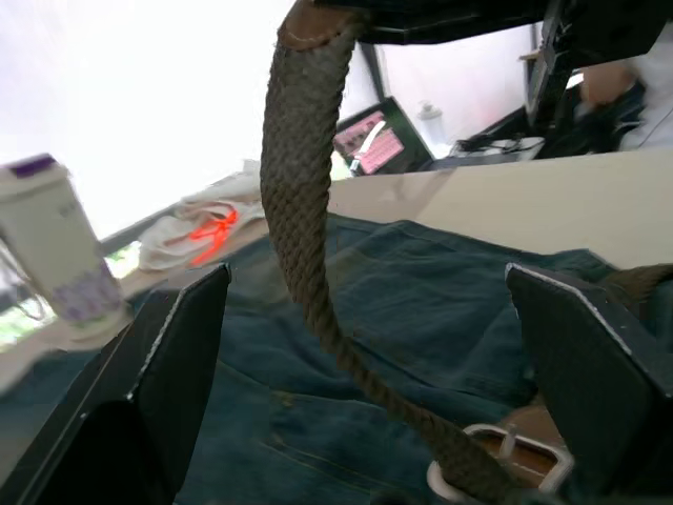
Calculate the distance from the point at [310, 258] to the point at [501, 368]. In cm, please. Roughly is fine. Around 17 cm, point to point.
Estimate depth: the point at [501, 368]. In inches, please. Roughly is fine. 9 in.
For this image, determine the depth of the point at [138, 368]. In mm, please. 63 mm or so.
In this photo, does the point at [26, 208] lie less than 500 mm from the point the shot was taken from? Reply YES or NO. YES
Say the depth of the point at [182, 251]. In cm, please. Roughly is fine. It's roughly 58 cm from the lens.
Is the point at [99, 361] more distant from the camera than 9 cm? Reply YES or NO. NO
